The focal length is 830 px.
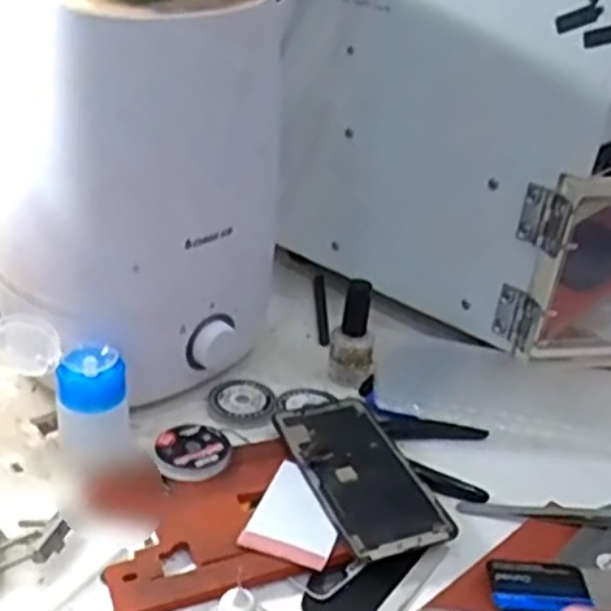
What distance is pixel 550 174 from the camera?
558 mm

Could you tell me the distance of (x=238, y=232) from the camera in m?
0.541

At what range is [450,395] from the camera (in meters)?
0.556

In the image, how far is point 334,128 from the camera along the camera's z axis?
660 millimetres

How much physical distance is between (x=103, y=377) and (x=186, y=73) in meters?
0.178

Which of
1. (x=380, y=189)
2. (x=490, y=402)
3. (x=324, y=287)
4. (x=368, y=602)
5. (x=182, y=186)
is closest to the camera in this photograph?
(x=368, y=602)

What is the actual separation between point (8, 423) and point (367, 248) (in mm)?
309

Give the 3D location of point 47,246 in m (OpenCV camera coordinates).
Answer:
(-0.151, -0.034, 0.492)

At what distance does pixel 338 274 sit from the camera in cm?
71.7

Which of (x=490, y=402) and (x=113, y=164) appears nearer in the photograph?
(x=113, y=164)

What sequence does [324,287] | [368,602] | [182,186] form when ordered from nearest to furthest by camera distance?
[368,602] < [182,186] < [324,287]

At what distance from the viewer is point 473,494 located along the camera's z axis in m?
0.509

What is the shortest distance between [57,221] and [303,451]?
0.199m

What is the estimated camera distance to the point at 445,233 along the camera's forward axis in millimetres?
632

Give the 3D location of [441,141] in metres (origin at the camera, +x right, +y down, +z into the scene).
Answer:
(0.096, -0.115, 0.605)

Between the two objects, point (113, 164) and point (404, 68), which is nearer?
point (113, 164)

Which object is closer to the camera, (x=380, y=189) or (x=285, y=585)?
(x=285, y=585)

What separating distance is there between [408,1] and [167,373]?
0.301 m

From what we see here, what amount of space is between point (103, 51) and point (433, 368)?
0.951 ft

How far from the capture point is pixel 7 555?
0.429 meters

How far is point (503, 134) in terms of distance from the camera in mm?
573

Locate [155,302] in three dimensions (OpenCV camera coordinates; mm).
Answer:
(-91, -1, 509)

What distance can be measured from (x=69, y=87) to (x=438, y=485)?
1.026 ft
